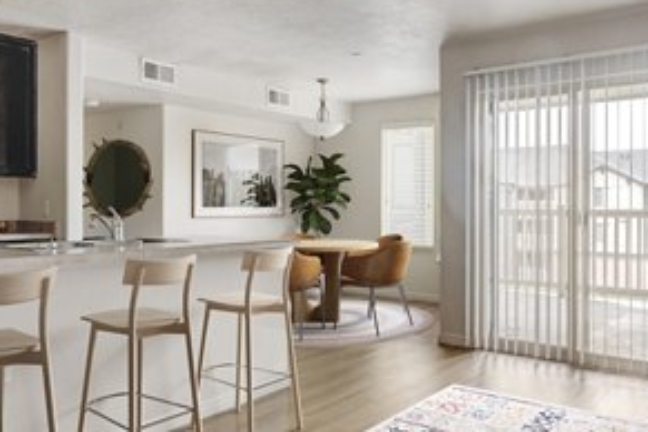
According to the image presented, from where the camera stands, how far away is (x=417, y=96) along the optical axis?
7.35 meters

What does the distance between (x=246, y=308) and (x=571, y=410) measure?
1.95 m

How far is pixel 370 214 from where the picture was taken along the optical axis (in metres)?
7.90

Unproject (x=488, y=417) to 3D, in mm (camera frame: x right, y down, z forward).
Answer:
(933, 1126, 3349)

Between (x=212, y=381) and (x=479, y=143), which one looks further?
(x=479, y=143)

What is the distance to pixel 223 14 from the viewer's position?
439cm

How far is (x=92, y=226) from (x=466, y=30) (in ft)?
15.9

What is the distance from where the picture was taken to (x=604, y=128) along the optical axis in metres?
4.14

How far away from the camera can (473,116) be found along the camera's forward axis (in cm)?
482

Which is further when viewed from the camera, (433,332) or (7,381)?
(433,332)

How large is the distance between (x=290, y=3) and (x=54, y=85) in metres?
2.18

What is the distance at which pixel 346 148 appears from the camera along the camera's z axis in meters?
8.08

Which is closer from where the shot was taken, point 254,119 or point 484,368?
point 484,368

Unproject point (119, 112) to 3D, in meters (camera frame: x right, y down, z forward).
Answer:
(-2.29, -1.18, 7.01)

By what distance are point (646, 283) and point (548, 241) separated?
74 cm

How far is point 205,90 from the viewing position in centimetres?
616

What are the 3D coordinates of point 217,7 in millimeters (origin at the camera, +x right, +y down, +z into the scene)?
(-730, -1457, 4248)

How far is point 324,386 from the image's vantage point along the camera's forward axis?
4.05 m

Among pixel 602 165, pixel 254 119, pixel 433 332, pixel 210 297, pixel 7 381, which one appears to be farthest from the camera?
pixel 254 119

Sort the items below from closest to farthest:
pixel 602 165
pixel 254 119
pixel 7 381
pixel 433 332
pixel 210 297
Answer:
pixel 7 381
pixel 210 297
pixel 602 165
pixel 433 332
pixel 254 119

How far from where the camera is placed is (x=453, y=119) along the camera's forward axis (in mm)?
4952

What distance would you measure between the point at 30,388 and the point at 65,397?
0.19m

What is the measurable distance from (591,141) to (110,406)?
11.5ft
